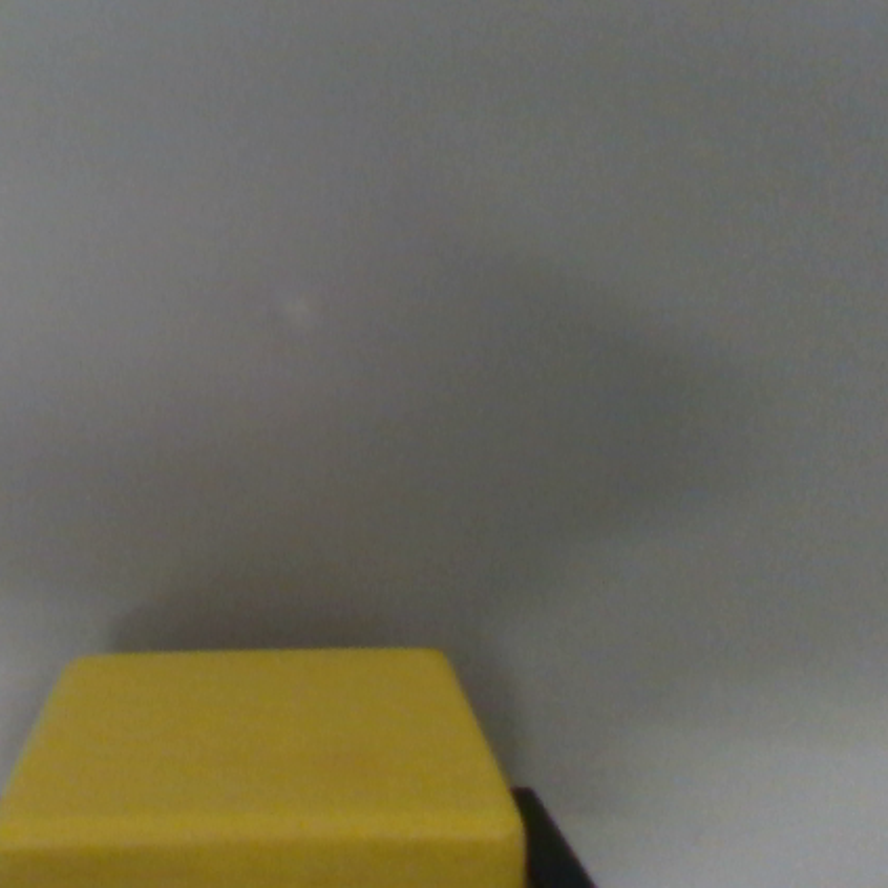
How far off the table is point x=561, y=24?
Its height is 0.0 centimeters.
